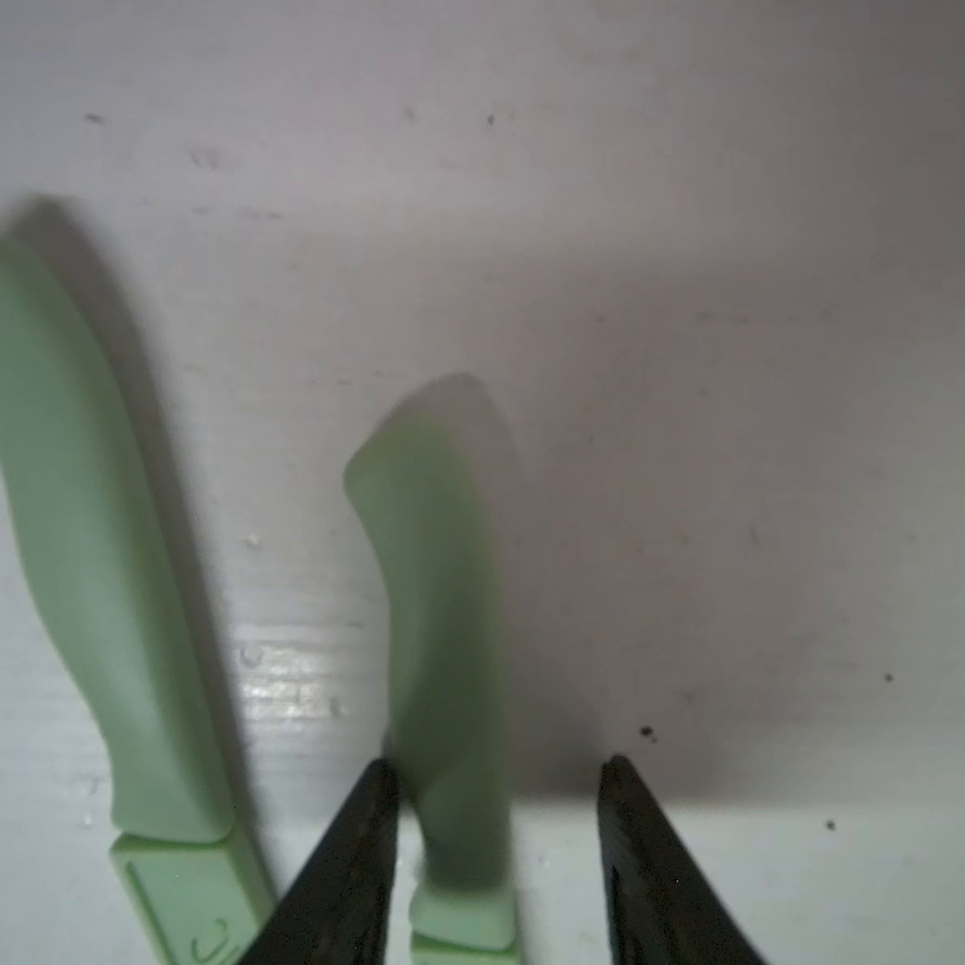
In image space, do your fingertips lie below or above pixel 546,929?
In the frame, the fingertips are above pixel 546,929.
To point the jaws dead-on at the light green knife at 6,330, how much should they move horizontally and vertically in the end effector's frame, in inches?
You'd move 2.5 inches to the left and 2.9 inches up.
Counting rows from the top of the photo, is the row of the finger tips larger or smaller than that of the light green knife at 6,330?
The row number is larger for the finger tips.
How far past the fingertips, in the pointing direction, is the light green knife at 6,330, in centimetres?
0.6 centimetres more.
